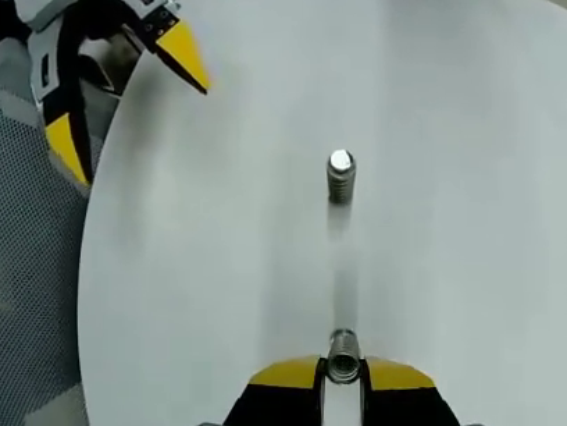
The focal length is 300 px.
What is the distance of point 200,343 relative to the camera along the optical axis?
0.19 meters

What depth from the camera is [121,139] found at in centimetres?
25.4

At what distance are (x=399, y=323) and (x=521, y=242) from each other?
0.383ft

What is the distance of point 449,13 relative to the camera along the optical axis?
0.24 metres

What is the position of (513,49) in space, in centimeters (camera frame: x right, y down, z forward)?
(24.6, -19.5, 21.8)

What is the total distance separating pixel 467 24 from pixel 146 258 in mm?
397

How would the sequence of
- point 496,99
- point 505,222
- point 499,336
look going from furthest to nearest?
1. point 496,99
2. point 505,222
3. point 499,336

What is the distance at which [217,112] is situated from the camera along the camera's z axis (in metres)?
0.24

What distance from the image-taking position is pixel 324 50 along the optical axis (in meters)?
0.24

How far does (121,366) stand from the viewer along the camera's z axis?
0.20 m

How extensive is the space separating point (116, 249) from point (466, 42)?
38.9 cm

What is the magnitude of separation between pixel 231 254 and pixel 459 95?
230 mm

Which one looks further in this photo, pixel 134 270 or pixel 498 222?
pixel 134 270

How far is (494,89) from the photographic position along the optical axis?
0.21m

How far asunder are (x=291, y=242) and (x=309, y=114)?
0.335ft

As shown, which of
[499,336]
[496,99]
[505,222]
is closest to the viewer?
[499,336]

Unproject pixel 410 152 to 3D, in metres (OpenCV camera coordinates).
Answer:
(0.094, -0.047, 0.203)

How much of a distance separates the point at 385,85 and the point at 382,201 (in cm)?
10.5

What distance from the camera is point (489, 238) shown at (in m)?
0.17

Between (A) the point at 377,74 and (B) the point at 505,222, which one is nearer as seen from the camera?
(B) the point at 505,222

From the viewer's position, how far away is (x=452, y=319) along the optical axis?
0.544 feet

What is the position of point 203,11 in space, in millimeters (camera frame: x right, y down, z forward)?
(-110, -246, 293)

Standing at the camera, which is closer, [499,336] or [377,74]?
[499,336]
